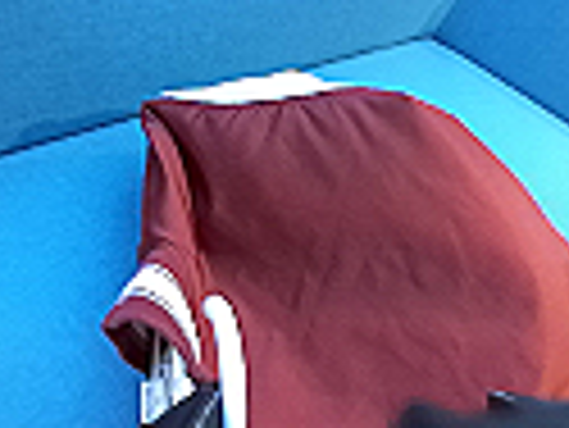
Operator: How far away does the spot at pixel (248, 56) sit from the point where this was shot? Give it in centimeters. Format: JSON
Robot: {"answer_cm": 48.8}
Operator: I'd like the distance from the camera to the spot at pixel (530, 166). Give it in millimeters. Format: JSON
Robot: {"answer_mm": 667}
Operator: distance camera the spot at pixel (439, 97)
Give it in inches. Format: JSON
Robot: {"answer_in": 27.6}
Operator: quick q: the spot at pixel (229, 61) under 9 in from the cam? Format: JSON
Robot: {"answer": false}
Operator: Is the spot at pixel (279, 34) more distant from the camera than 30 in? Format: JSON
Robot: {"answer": false}
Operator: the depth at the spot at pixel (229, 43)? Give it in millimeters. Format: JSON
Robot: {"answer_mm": 448}
